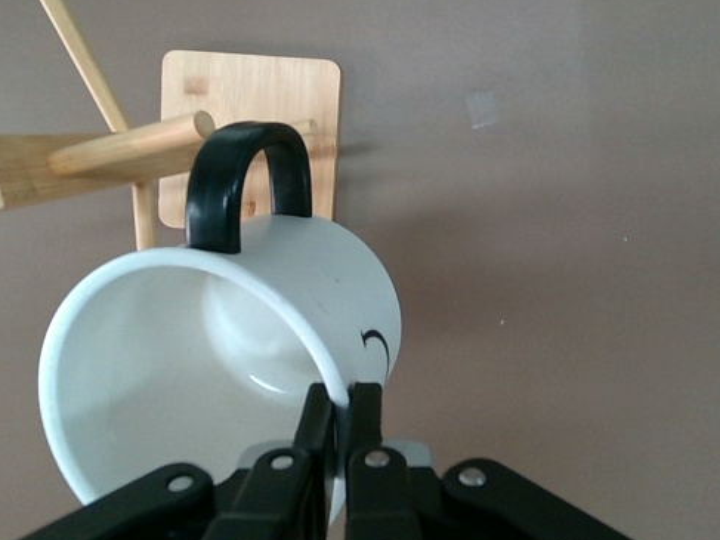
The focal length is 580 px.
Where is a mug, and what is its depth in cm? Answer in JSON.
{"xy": [185, 355], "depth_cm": 21.1}
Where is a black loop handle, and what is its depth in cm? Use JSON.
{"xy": [221, 164], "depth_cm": 15.6}
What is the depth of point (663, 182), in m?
0.499
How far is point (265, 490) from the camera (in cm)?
10.7
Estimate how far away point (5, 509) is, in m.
0.589
